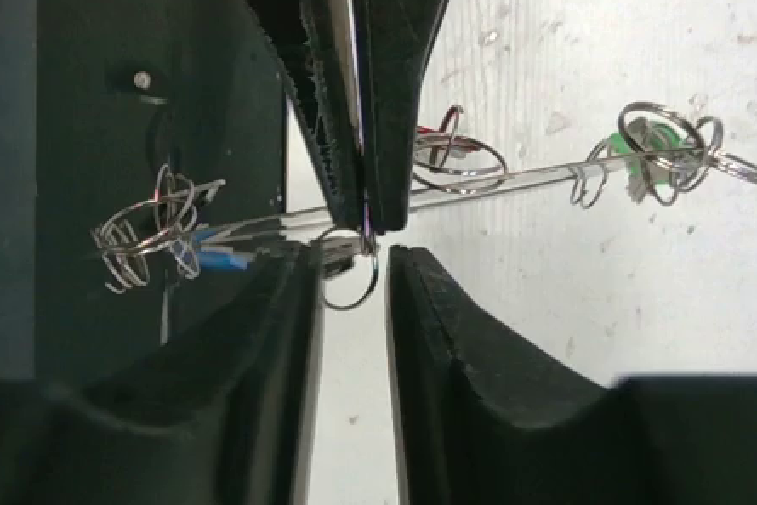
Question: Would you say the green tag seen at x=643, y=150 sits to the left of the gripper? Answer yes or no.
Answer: no

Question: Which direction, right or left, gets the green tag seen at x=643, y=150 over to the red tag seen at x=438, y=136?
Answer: left

